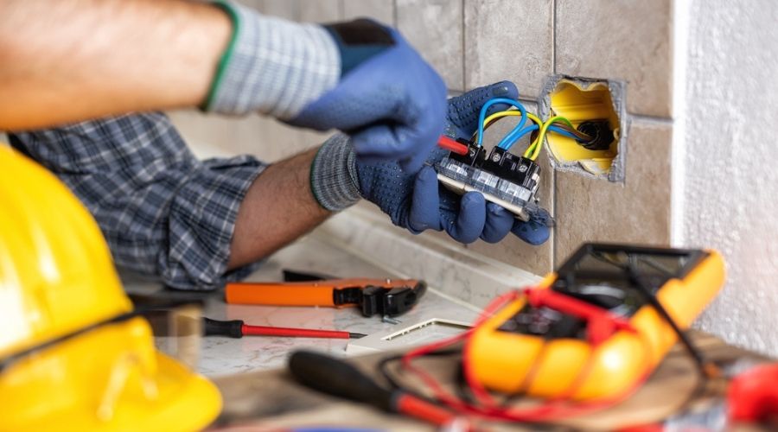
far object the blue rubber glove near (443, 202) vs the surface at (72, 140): surface at (72, 140)
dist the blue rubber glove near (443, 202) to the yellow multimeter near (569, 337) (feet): 1.1
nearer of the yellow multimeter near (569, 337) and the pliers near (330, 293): yellow multimeter
